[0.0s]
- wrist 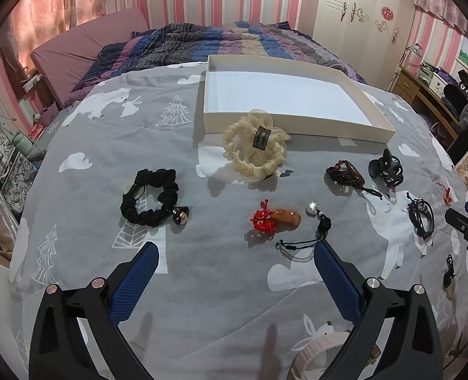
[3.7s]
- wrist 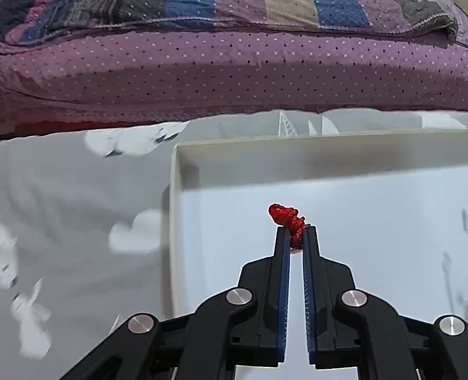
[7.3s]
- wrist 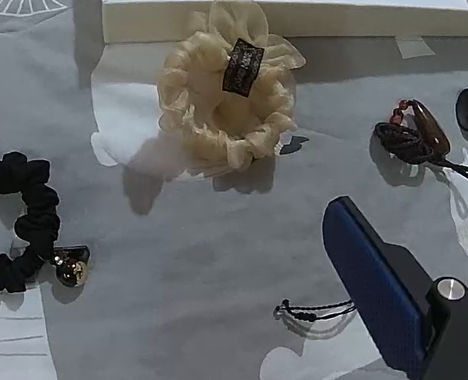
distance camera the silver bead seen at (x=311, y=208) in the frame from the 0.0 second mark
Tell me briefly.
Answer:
About 18.8 centimetres from the camera.
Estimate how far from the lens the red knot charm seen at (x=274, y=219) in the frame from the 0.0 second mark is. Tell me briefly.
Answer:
Close to 17.9 centimetres.
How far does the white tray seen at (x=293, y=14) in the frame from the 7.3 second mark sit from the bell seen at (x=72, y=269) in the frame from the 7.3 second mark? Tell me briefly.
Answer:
About 17.3 centimetres, straight-line.
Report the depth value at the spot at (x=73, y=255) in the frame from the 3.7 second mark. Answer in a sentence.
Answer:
Its depth is about 23.8 centimetres.
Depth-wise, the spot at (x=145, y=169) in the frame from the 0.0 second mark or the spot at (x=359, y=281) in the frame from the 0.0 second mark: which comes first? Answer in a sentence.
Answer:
That would be the spot at (x=359, y=281) in the frame from the 0.0 second mark.
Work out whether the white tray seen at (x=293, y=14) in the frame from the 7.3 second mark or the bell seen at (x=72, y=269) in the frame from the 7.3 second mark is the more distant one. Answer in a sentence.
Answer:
That would be the white tray.
